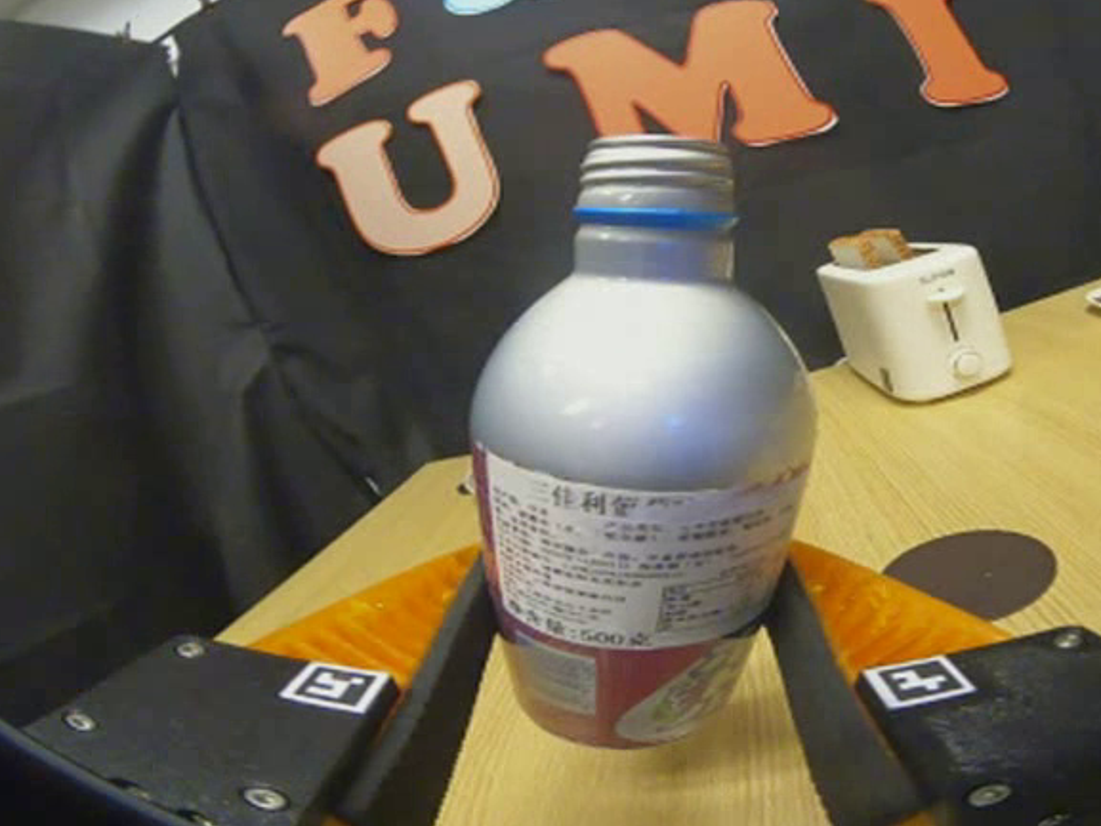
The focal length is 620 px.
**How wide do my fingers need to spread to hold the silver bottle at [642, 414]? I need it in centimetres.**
I'd say 5.9 centimetres.

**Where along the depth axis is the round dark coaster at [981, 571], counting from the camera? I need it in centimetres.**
Looks like 29.8 centimetres.

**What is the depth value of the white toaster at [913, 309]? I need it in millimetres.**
About 519 millimetres from the camera.

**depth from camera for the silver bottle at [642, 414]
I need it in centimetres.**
I'd say 9.3 centimetres.

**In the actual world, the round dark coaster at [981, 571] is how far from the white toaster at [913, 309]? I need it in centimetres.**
Around 29.4 centimetres, point to point.

